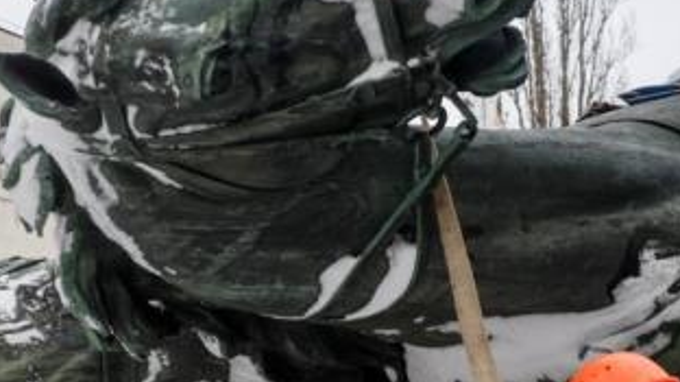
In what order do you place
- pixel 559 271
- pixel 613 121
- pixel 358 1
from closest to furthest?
pixel 358 1 → pixel 559 271 → pixel 613 121

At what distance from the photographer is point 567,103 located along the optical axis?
523 inches

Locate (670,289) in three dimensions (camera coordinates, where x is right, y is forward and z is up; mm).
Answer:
(668, 2328, -200)

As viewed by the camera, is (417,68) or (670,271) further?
(670,271)

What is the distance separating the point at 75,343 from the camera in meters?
2.86

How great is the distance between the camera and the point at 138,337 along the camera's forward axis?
2.35 meters

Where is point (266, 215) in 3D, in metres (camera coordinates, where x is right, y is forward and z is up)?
(-0.13, 2.00, -0.04)

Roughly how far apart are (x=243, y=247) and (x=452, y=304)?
0.46 meters

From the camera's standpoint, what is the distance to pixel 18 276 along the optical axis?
10.3 ft

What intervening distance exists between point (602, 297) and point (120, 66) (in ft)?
3.65

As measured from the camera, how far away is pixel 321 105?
179cm

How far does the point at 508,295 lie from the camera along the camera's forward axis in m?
2.25

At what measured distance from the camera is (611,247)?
7.51ft

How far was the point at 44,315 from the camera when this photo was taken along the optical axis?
2931 mm

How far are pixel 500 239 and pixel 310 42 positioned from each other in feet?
2.19

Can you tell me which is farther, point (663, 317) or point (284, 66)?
point (663, 317)

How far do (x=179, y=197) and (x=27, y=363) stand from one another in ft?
3.63

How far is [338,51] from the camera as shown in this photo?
175 centimetres

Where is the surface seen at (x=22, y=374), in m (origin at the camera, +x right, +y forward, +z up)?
(-0.83, 2.82, -0.48)

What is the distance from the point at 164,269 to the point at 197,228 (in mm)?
133

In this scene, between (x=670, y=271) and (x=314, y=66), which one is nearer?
(x=314, y=66)

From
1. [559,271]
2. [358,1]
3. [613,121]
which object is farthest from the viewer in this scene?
[613,121]

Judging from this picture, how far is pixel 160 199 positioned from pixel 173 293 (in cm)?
41
